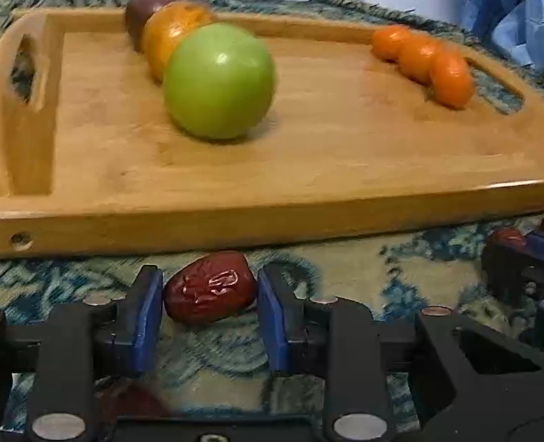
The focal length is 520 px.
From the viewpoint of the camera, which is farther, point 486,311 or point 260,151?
point 260,151

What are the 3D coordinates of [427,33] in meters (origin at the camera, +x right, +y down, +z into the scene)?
(0.211, -0.241, 0.629)

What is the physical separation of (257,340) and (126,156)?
0.373 ft

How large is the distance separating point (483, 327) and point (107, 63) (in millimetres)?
303

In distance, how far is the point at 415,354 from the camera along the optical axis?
9.8 cm

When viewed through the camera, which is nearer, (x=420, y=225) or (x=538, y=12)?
(x=420, y=225)

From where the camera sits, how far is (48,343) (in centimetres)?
8.3

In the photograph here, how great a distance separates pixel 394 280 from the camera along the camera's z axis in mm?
228

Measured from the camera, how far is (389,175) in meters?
0.28

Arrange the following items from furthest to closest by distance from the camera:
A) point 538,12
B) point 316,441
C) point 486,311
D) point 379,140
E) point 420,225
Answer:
point 538,12 → point 379,140 → point 420,225 → point 486,311 → point 316,441

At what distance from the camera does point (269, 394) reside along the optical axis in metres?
0.17

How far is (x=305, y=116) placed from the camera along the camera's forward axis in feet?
1.02

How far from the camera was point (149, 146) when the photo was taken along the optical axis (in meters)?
0.25

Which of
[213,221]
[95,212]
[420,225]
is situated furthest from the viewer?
[420,225]

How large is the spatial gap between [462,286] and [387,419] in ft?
0.59

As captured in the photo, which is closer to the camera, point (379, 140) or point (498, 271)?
point (498, 271)

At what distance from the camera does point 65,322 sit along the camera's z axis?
0.09 meters

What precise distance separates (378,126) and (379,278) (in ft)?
0.42

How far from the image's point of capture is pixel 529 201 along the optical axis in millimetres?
272

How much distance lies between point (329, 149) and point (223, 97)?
72 millimetres

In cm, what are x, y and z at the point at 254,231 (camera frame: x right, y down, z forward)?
(-0.7, 0.4, 21.3)

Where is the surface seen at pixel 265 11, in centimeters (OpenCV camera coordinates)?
(-0.5, -24.3, 56.6)

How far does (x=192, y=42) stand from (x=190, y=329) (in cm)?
14.2
